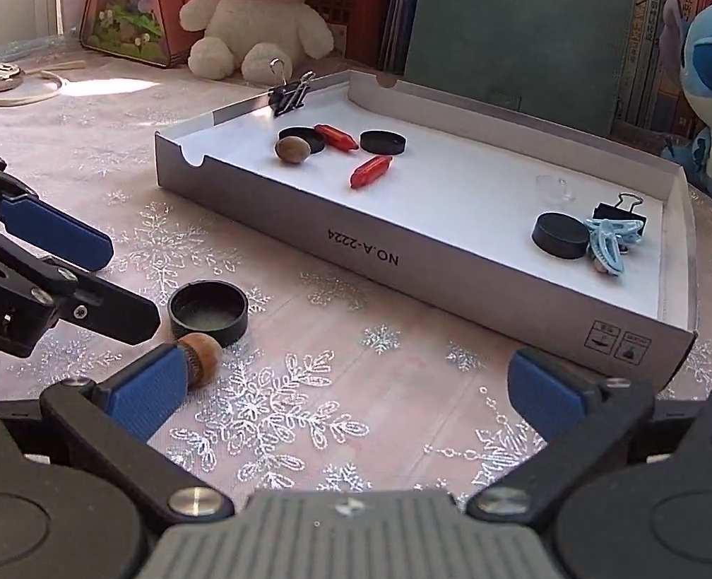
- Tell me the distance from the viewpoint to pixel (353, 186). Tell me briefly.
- Depth: 12.7 in.
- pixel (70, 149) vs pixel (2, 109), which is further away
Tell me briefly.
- Farther: pixel (2, 109)
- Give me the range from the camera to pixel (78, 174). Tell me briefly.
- Estimated at 12.1 in.
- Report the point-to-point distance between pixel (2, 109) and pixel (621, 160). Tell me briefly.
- Roughly 21.6 in.
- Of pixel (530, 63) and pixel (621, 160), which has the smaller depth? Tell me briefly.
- Pretty sure it's pixel (621, 160).
